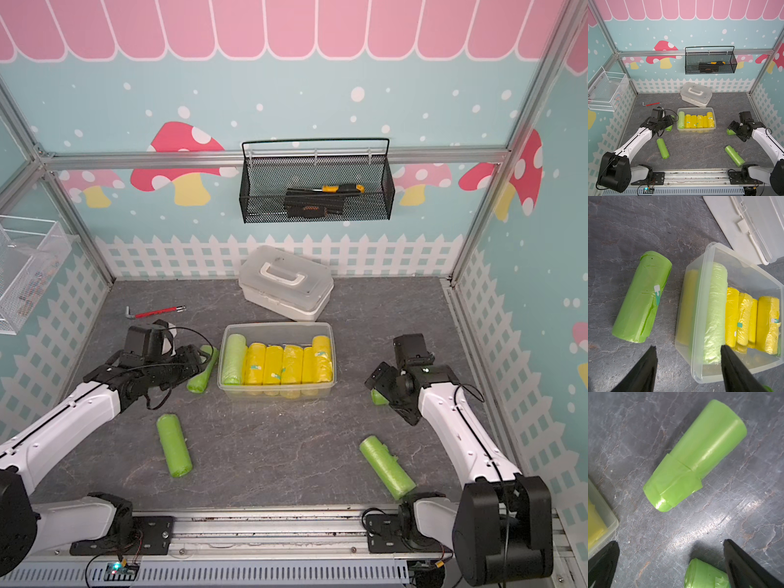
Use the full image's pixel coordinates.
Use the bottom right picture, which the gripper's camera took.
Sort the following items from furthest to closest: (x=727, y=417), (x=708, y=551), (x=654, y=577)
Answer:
(x=654, y=577), (x=708, y=551), (x=727, y=417)

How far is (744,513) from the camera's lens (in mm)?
171

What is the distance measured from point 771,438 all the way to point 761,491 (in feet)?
0.195

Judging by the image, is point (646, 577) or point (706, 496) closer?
point (706, 496)

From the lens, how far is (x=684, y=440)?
0.120 metres

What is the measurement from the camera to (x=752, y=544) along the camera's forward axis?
180mm

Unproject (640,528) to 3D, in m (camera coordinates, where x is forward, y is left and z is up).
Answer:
(0.207, 0.091, -0.071)

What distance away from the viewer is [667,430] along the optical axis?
0.159 metres

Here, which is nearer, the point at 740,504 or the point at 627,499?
the point at 740,504

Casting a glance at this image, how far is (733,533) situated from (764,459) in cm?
10.4

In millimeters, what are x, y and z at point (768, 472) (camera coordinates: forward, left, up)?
(155, -102, 21)

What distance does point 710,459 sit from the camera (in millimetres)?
123

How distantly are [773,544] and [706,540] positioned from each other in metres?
0.089

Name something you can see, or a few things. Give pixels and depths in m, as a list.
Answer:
- green roll [695, 460]: 0.120 m

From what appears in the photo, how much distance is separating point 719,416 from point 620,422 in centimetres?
15.5

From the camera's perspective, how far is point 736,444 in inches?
4.93

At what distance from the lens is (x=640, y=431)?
6.44 inches

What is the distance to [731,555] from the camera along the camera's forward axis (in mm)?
84
